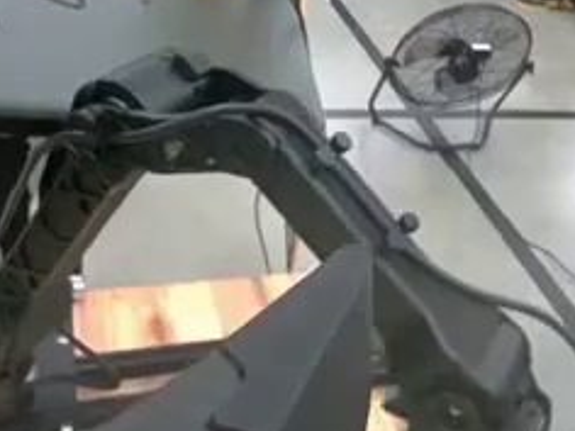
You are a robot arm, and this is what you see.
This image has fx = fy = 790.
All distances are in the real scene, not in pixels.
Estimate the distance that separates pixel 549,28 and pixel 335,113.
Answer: Roughly 1.86 m
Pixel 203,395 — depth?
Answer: Roughly 0.07 m
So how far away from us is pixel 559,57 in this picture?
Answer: Roughly 3.91 m
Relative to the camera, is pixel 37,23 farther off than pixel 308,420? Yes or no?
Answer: Yes
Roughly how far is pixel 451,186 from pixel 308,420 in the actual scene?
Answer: Roughly 2.78 m
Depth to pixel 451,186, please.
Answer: Roughly 2.79 m
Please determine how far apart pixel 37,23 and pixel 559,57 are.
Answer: Roughly 3.38 m
